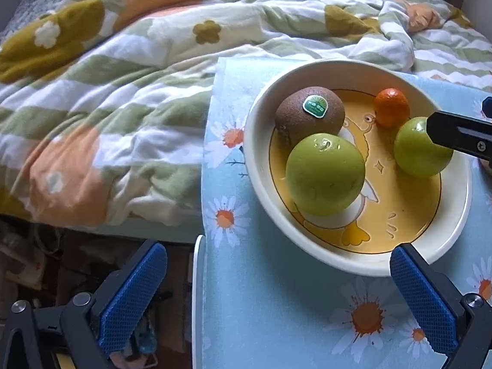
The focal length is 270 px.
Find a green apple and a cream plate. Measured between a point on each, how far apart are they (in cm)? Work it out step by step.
Green apple: at (325, 169), depth ~ 15.7 cm
Cream plate: at (354, 241), depth ~ 18.6 cm
Offset across the image ~ 6.0 cm
Depth offset = 18.6 - 15.7 = 2.9 cm
Total distance = sqrt(offset across the image**2 + depth offset**2) = sqrt(6.0**2 + 2.9**2) = 6.7 cm
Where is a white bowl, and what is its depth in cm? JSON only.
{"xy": [330, 73], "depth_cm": 24.3}
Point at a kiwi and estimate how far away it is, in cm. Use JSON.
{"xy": [302, 116], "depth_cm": 19.3}
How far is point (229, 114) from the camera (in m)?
0.238
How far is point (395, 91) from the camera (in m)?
0.219
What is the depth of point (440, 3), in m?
0.844
